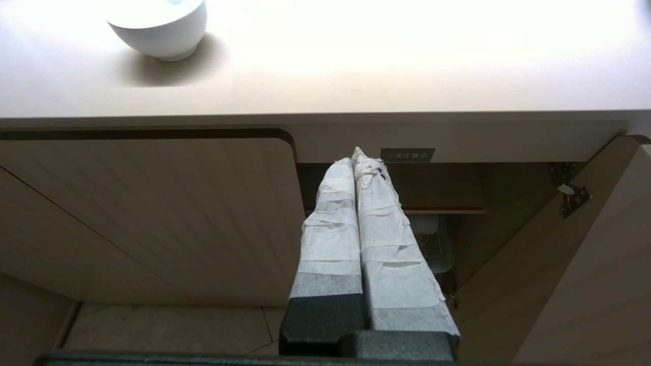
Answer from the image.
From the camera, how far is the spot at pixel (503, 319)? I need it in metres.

0.69 m, roughly.

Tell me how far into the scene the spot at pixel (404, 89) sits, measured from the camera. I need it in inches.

I'd say 14 in.

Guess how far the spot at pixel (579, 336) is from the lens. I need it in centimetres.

48 cm, roughly.

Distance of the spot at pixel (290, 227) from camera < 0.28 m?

Nope

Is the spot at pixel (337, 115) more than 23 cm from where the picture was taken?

Yep

